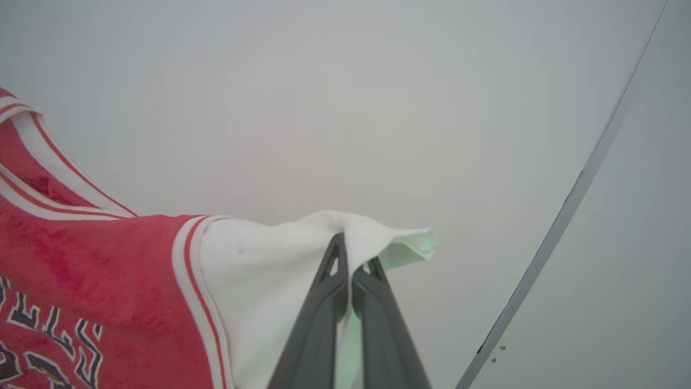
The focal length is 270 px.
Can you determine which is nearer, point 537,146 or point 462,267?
point 537,146

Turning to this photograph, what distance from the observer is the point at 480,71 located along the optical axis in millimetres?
352

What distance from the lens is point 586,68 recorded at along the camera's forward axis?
347 mm

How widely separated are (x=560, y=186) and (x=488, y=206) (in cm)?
11.3

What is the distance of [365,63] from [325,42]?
2.29 inches

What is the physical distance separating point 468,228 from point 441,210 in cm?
4.9

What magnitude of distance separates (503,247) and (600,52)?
29.8 cm

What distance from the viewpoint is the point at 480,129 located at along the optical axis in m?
0.37

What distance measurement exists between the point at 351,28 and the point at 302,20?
0.211ft

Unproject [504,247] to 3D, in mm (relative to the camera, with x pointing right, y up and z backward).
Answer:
(246, -82, -409)

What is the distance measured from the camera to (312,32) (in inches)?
13.61

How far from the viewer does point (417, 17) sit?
1.111 feet

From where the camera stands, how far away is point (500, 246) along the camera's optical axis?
1.340ft

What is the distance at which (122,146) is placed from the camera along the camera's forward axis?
1.323 ft

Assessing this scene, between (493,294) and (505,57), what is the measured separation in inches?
14.21

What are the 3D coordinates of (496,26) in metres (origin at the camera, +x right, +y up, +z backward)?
(0.197, 0.217, -0.338)

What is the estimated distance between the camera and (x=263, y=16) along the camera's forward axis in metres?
0.35

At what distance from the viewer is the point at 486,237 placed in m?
0.41

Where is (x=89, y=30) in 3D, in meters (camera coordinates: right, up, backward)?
(-0.369, 0.237, -0.366)

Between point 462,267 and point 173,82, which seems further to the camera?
point 462,267
